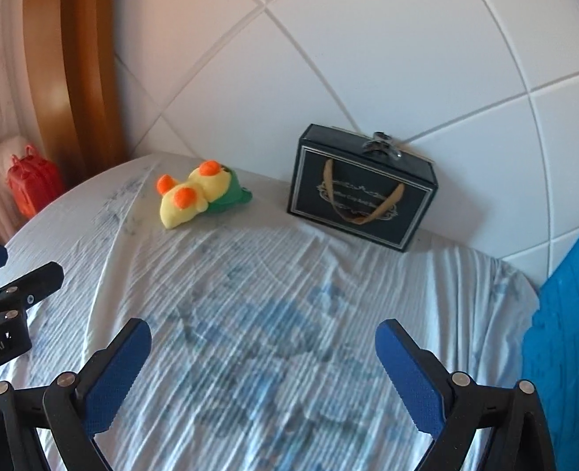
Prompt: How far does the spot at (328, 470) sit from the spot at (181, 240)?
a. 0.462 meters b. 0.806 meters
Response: a.

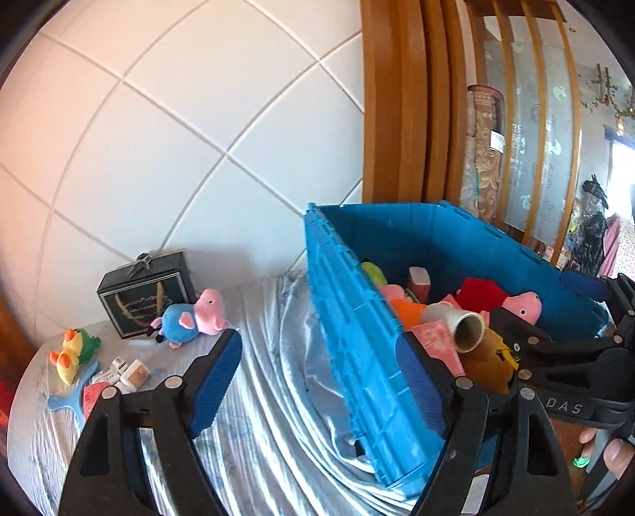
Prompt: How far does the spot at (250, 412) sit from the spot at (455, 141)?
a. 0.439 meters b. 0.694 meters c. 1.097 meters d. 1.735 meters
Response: c.

